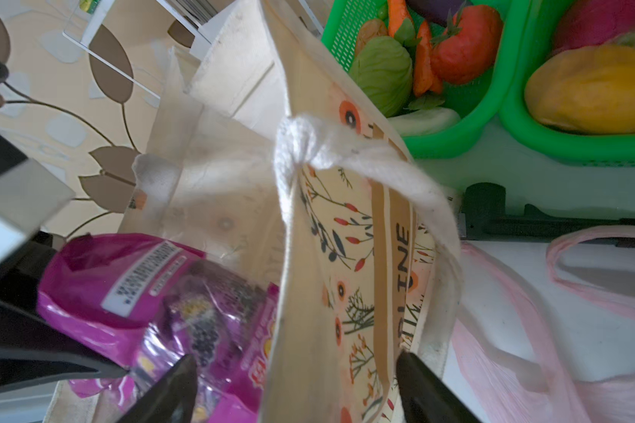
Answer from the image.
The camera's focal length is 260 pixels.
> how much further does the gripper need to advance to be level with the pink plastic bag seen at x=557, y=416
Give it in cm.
approx. 5.0 centimeters
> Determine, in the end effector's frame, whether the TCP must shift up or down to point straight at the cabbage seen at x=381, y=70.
up
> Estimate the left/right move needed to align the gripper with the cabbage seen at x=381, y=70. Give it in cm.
right by 10.9 centimeters
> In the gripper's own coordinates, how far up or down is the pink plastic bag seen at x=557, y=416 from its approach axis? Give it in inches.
down by 5.1 inches
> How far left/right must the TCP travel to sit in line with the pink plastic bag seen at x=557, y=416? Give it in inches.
right by 8.0 inches
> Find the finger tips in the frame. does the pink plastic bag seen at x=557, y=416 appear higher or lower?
lower
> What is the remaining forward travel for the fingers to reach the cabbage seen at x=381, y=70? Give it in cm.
approx. 30.5 centimeters
